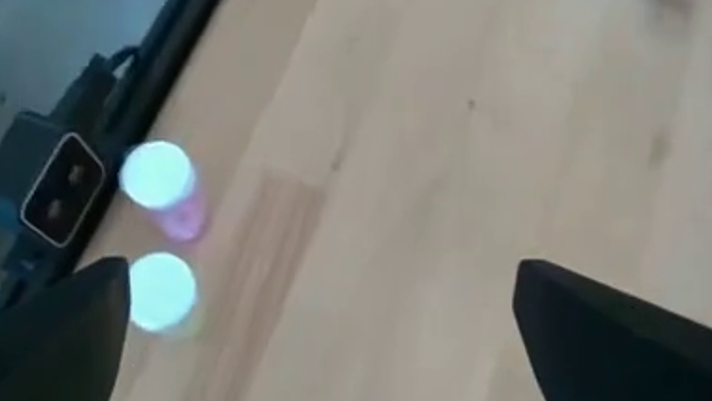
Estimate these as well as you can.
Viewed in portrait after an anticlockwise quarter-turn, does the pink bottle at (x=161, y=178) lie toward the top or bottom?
bottom
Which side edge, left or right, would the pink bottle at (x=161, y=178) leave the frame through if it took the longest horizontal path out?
right
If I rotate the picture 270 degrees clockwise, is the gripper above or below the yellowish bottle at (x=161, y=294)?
above
